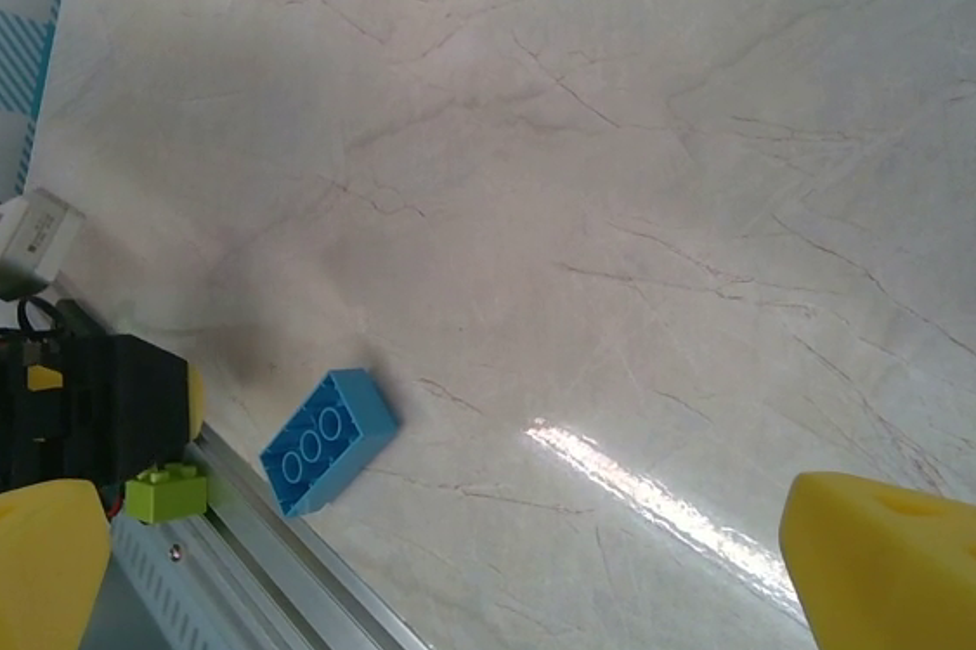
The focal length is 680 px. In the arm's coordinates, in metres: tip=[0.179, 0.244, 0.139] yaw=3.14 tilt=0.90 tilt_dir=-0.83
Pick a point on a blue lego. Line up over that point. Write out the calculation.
Blue lego: at (328, 439)
Spot straight below the gripper: (741, 430)
Offset right in the image ≈ -0.154 m
Offset up in the image ≈ -0.010 m
Image right, in the arm's axes = (cos(yaw), sin(yaw)) = (cos(3.14), sin(3.14)) = (-1.000, 0.002)
Image up, in the arm's axes = (-sin(yaw), cos(yaw)) = (-0.002, -1.000)
Move = offset right * image right + offset up * image up = -0.154 * (-1.000, 0.002) + (-0.010) * (-0.002, -1.000) = (0.154, 0.010) m
Goal = tip + move = (0.179, 0.244) + (0.154, 0.010) = (0.333, 0.254) m
Distance to move = sqrt(0.154^2 + 0.010^2) = 0.154 m
Lined up already (within 0.02 m)? 0.154 >= 0.02, so no
